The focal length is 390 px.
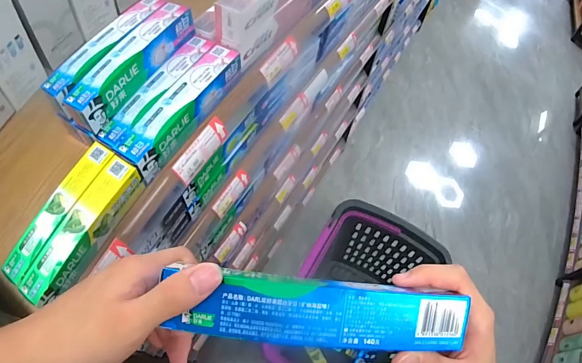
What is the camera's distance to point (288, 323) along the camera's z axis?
217 millimetres

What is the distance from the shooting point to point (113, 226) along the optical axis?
393 millimetres

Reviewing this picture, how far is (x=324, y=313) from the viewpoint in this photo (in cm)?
21.9

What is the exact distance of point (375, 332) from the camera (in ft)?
0.721

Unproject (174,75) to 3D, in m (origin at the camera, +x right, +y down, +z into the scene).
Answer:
(-0.143, -0.132, 0.449)

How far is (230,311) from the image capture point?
0.214 metres

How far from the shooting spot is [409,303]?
0.734ft

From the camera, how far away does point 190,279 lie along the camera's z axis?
0.668ft

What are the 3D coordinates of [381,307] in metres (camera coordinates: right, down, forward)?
(0.055, 0.077, 0.222)

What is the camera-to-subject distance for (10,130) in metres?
0.450

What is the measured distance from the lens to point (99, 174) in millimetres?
376
